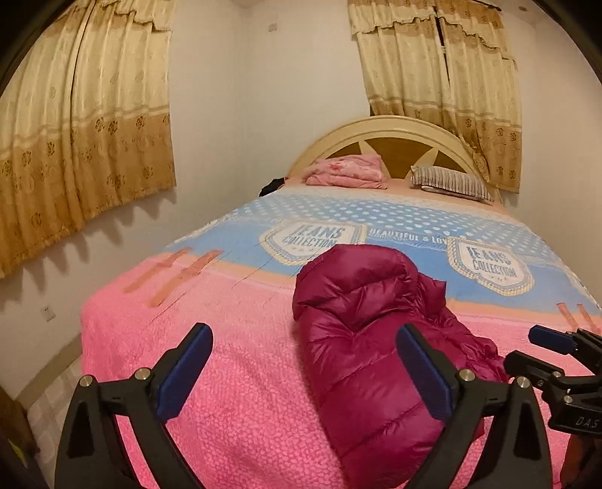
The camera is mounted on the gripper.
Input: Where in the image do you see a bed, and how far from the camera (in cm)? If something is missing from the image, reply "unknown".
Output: (251, 363), 29cm
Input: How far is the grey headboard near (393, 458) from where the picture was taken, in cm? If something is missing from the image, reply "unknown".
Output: unknown
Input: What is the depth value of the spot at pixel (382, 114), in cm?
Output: 153cm
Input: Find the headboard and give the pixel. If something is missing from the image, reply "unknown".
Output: (391, 131)
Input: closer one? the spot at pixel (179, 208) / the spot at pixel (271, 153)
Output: the spot at pixel (179, 208)
